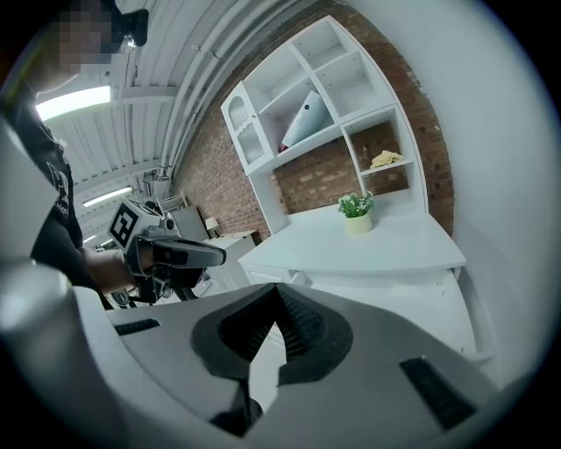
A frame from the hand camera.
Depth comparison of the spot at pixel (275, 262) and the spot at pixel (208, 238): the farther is the spot at pixel (208, 238).
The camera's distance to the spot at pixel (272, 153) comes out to 0.78 metres.
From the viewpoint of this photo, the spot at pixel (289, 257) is 0.62 metres away.
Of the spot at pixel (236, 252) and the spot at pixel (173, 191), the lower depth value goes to the spot at pixel (236, 252).
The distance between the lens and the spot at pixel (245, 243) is 1.53 metres.
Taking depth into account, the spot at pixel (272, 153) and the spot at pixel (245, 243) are 1.08 metres apart.
